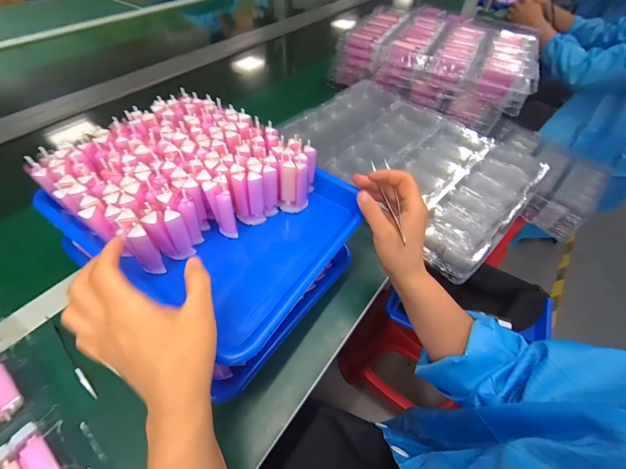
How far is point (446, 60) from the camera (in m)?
0.64
